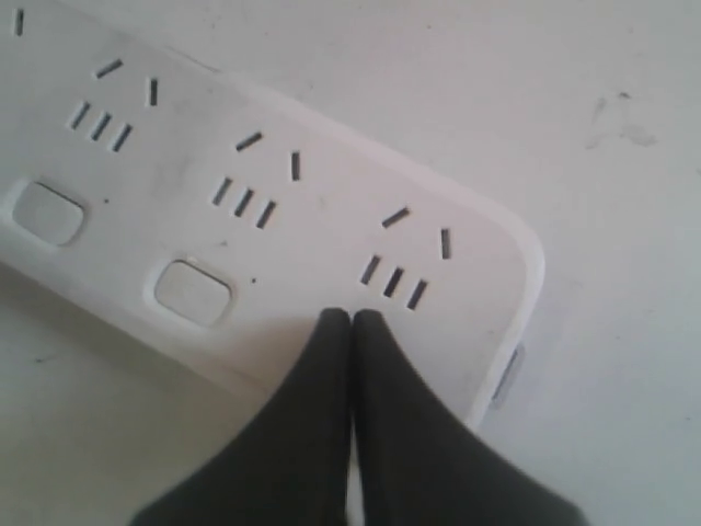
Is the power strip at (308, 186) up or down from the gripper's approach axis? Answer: Up.
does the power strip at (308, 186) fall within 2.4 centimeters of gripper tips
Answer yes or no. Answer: No.
